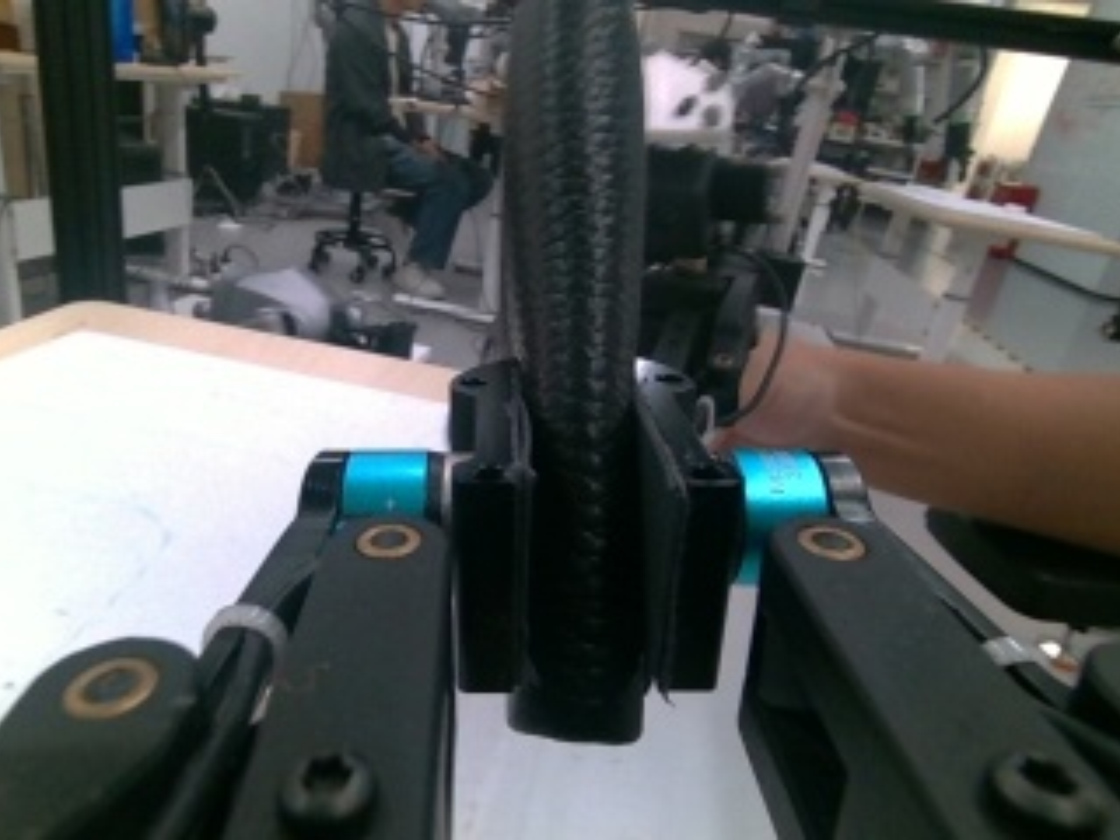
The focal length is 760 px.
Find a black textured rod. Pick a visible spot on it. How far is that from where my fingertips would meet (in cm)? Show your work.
Where the fingertips would meet: at (562, 470), depth: about 11.4 cm
Black textured rod: at (575, 166), depth: about 9.0 cm
Ahead = object depth - fingertip depth = 9.0 - 11.4 = -2.4 cm
Right of the fingertips: about 0.0 cm
Down from the fingertips: about -3.8 cm
Distance = sqrt(ahead^2 + right^2 + down^2) = sqrt((-2.4)^2 + 0.0^2 + (-3.8)^2) = 4.5 cm
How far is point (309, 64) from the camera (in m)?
4.818
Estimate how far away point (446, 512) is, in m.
0.087
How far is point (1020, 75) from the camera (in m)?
4.218
